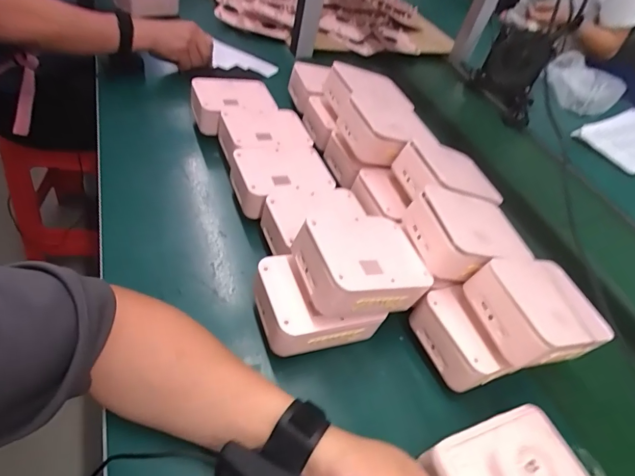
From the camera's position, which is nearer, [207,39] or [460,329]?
[460,329]

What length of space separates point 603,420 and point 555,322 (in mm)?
230

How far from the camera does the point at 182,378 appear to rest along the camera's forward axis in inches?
13.44

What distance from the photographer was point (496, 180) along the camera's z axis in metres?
1.08

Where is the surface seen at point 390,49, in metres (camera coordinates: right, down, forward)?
(0.179, -0.465, 1.013)

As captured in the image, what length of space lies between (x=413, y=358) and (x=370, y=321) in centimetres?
8.3

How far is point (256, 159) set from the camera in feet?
1.85

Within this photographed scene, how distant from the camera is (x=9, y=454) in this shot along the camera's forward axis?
58.0cm

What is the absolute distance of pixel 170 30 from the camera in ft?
2.51

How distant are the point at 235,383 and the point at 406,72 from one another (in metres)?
0.91

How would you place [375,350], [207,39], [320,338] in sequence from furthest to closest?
1. [207,39]
2. [375,350]
3. [320,338]

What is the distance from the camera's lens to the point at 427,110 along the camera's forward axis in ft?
3.56

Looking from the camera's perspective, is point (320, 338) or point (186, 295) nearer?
point (320, 338)

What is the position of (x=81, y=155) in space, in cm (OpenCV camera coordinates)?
(-57.2, -20.0, 96.2)

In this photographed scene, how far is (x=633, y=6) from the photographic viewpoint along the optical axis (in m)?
1.18

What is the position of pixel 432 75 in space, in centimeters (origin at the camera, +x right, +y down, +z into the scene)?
(28.5, -40.5, 103.0)

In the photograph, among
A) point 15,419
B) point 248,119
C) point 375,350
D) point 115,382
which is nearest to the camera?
point 15,419

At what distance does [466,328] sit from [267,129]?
39.4 centimetres

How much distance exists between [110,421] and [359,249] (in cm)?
27.5

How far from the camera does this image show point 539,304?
1.342 ft

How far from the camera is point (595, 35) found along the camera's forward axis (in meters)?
1.25

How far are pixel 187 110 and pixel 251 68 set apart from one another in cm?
17.0

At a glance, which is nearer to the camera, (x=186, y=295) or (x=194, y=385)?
(x=194, y=385)
